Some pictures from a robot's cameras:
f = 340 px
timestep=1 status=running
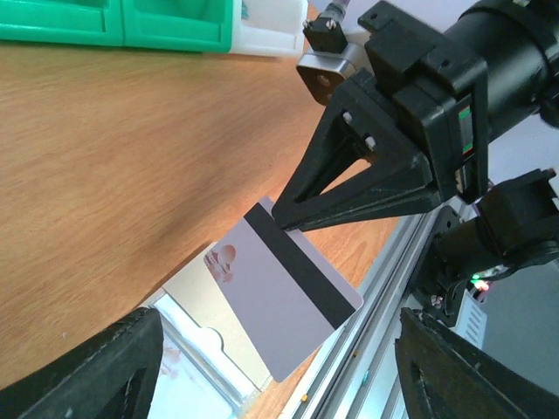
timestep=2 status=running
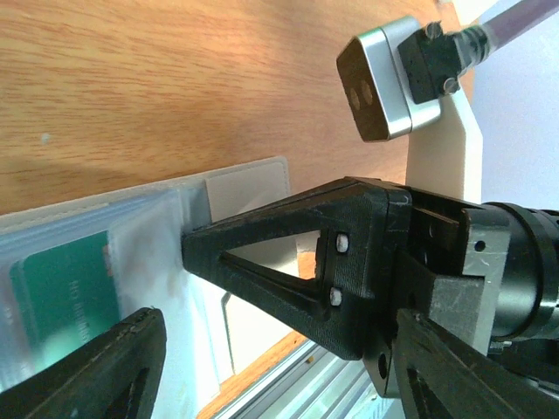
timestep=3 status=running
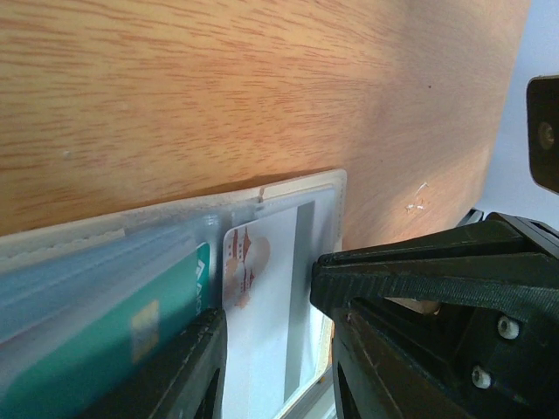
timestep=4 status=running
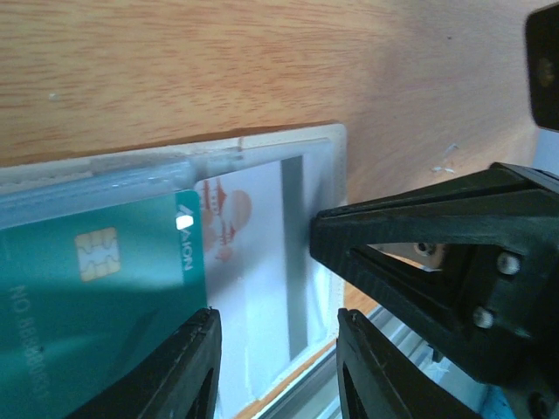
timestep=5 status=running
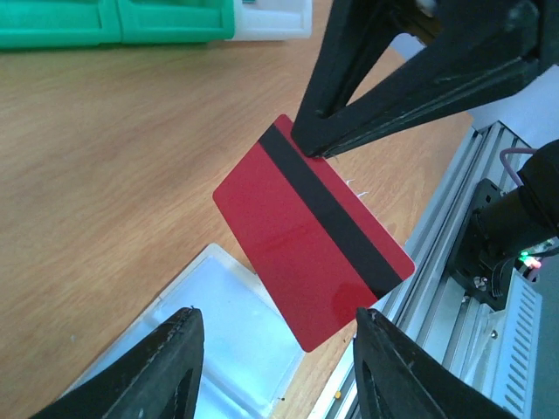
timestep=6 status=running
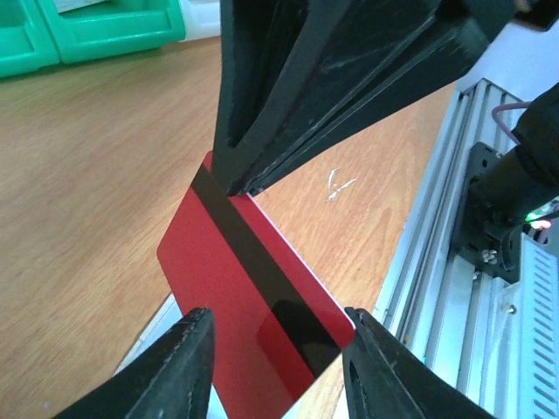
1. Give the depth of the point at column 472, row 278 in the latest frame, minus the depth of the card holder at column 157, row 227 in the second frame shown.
182mm
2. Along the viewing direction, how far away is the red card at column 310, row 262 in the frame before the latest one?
131mm
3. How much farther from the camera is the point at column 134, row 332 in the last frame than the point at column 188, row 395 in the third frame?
140mm
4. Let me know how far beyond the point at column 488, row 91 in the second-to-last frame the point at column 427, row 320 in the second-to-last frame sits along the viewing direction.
196mm
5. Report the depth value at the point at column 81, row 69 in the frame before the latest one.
299mm
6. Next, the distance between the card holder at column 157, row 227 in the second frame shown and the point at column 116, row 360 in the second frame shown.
66mm
